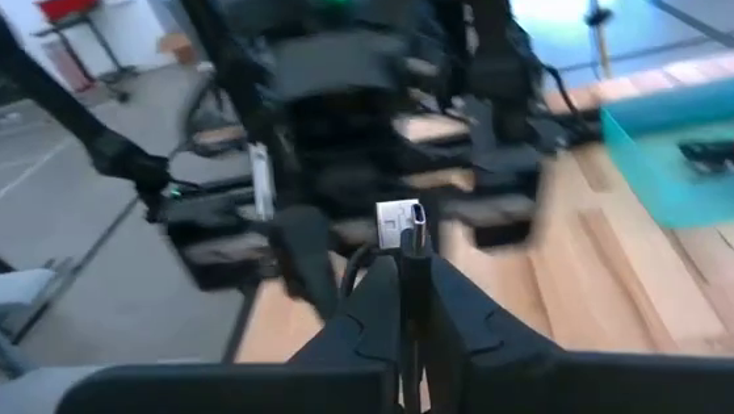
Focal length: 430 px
- i need the depth for the surface at column 66, row 13
(a) 2.76 metres
(b) 7.69 metres
(c) 4.61 metres
(d) 12.83 metres
- (c)
- Along the viewing direction, how far away is the surface at column 730, row 80?
(a) 0.33 metres
(b) 0.53 metres
- (b)
- For this image, determine the depth of the surface at column 697, row 342.
(a) 0.36 metres
(b) 0.17 metres
- (a)
- What's the spatial distance between the surface at column 82, row 233 and the surface at column 66, row 13?
(a) 3.45 metres
(b) 1.62 metres
- (a)
- For my depth test, please say which of the surface at column 573, row 95 and the surface at column 82, row 233 is the farther object.
(a) the surface at column 82, row 233
(b) the surface at column 573, row 95
- (a)
- closer one? the surface at column 38, row 130 / the surface at column 21, row 182
(a) the surface at column 38, row 130
(b) the surface at column 21, row 182
- (b)
- What is the true 3D distance from the surface at column 730, row 80 to the surface at column 38, row 130?
(a) 5.86 metres
(b) 4.13 metres
(c) 2.92 metres
- (a)
